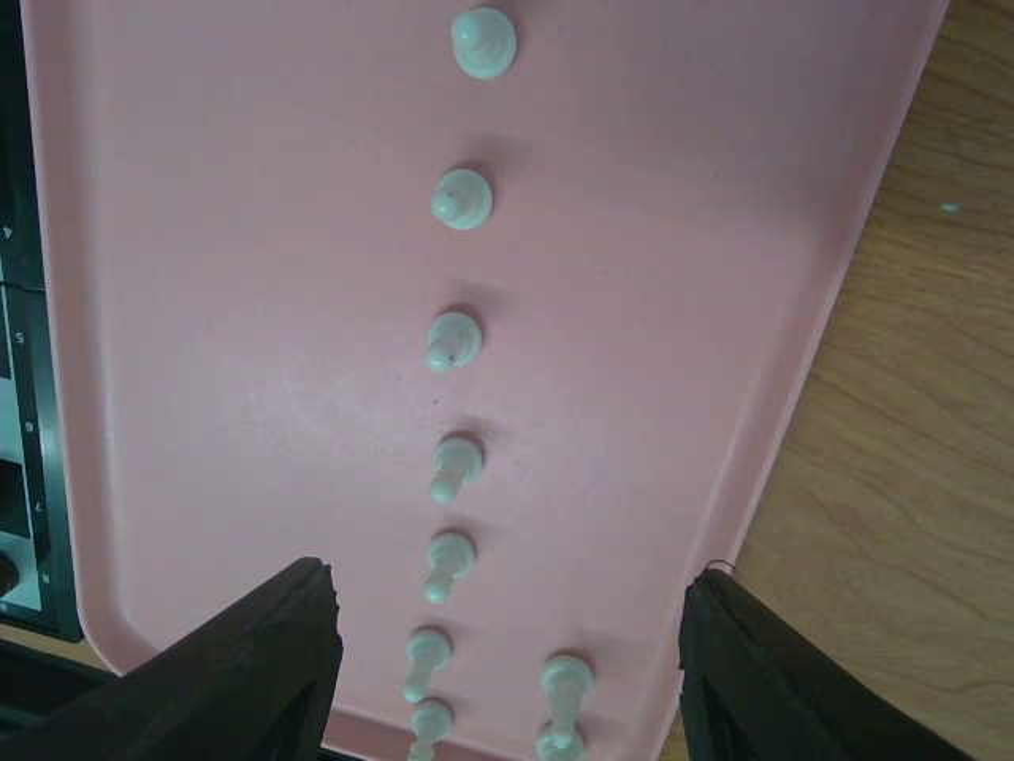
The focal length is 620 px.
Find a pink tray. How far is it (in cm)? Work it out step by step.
Location: (244, 154)
Edges: (59, 380), (802, 380)
Span in pixels = 802 - 59 = 743 px
Physical span ≈ 22.6 cm
Depth = focal length * physical span / span in pixels = 620 * 22.6 / 743 = 18.9 cm
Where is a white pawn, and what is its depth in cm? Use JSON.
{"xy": [452, 554], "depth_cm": 20.4}
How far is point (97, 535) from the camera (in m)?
0.227
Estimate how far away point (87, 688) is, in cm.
27.0
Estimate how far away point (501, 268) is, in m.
0.175
